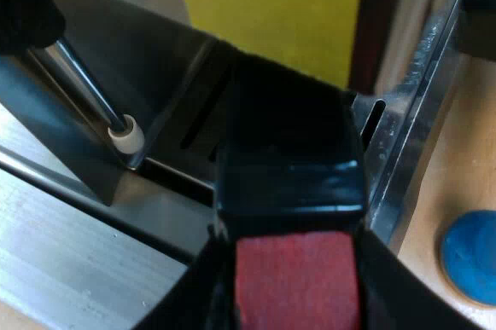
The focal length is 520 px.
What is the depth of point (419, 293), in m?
0.08
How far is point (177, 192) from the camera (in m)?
0.25
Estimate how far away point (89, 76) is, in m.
0.18
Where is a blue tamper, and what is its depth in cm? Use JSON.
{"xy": [489, 257], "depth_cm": 25.6}
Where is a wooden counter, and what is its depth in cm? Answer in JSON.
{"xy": [481, 151], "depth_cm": 31.5}
